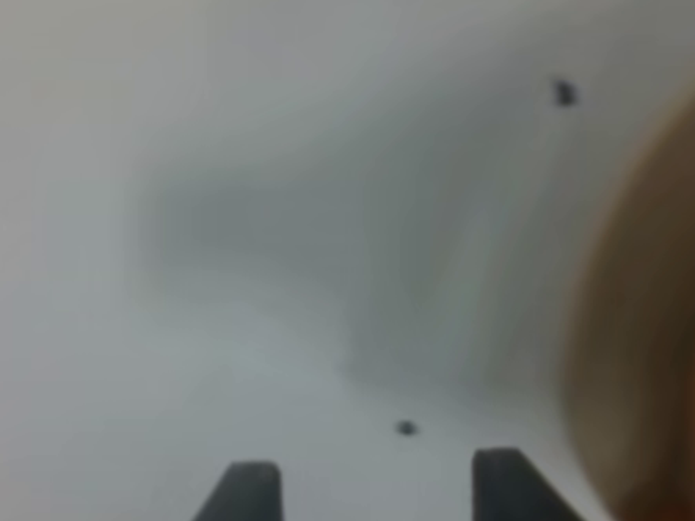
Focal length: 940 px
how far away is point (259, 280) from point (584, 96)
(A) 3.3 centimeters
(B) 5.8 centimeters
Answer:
B
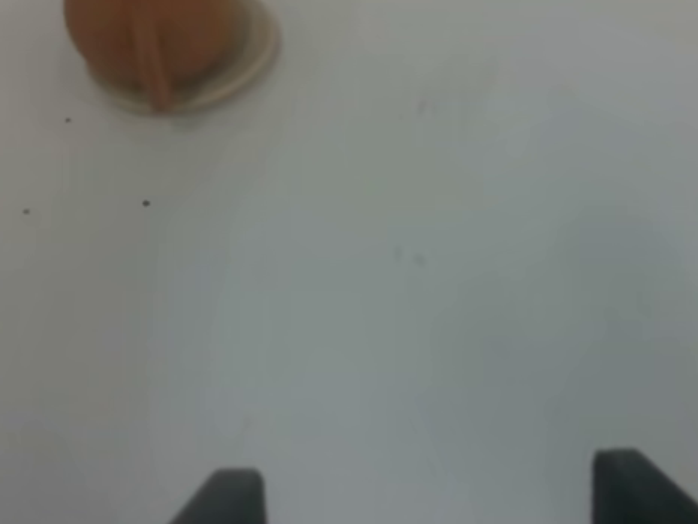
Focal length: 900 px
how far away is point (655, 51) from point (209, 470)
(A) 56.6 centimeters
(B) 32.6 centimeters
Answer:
B
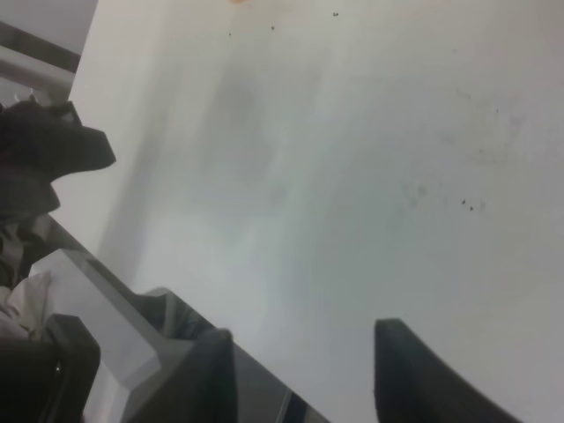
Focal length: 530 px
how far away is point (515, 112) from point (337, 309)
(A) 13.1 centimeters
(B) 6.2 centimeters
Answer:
A
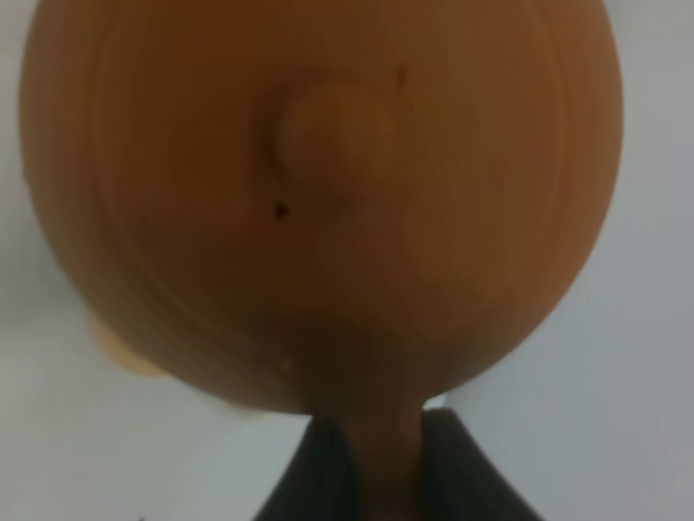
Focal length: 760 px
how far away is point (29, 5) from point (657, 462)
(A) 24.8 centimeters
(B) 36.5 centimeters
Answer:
B
